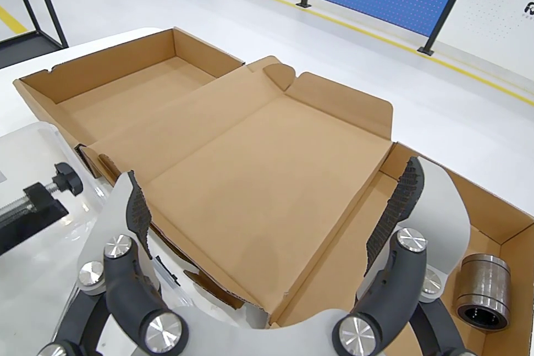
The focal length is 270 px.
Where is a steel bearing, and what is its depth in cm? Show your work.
Pixel: (484, 292)
Edges: (480, 329), (485, 254)
Size in the image = √((485 - 480)² + (329 - 254)²) = 75 px
Actual size ≈ 8.3 cm
Depth = focal length × actual size / size in the image = 270 × 8.3 / 75 = 29.9 cm
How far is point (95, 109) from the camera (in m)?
0.47
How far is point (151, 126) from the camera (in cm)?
36.5
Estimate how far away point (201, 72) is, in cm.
57.7
